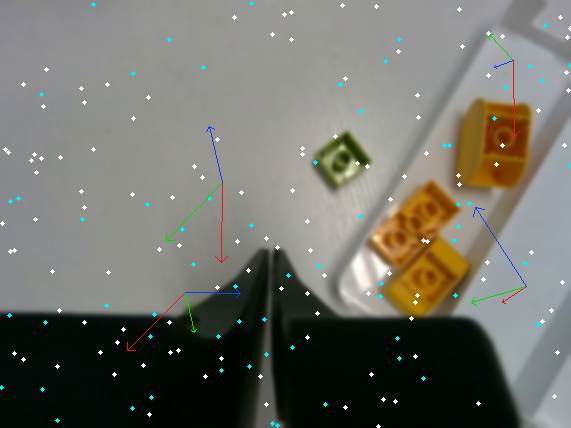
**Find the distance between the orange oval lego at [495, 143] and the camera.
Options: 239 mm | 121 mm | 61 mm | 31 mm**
239 mm

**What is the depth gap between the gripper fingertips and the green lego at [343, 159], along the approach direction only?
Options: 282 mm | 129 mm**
129 mm

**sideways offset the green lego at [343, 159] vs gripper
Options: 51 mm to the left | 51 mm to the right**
51 mm to the right

